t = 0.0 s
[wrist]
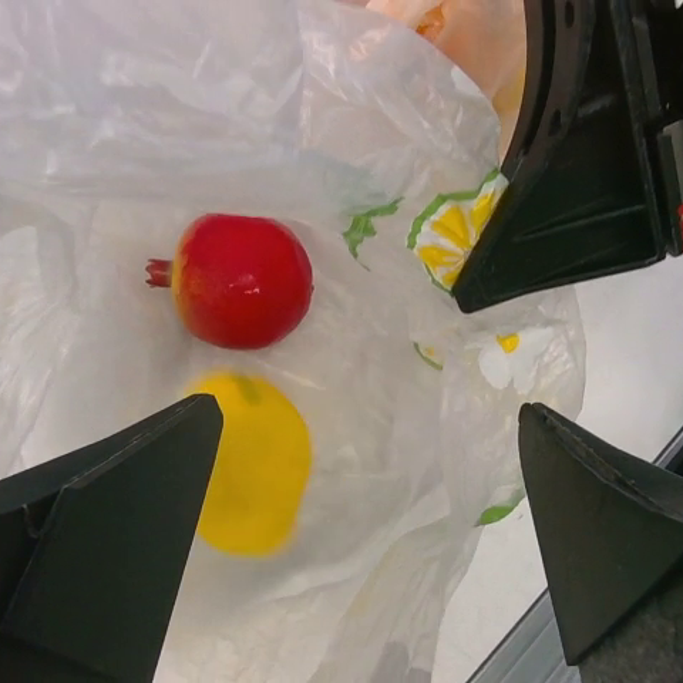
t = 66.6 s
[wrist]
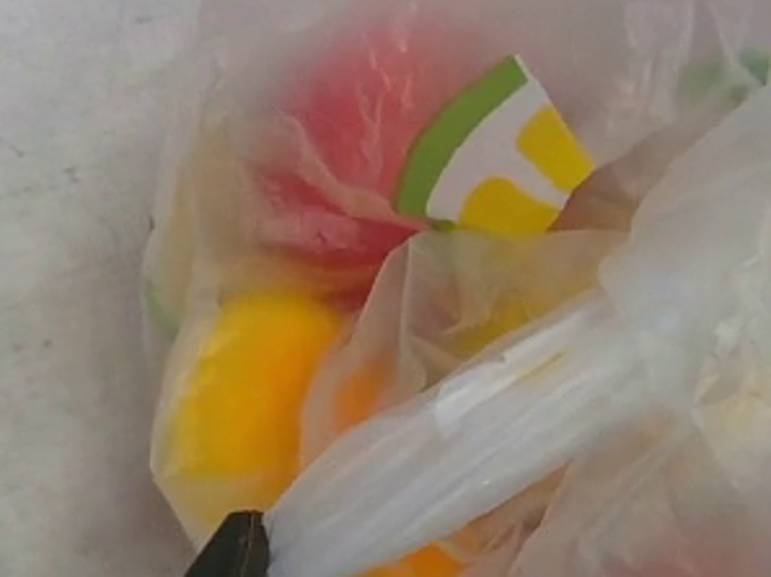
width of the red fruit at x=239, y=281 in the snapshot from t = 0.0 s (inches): 2.9
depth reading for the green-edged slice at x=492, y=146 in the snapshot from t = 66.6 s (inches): 7.1
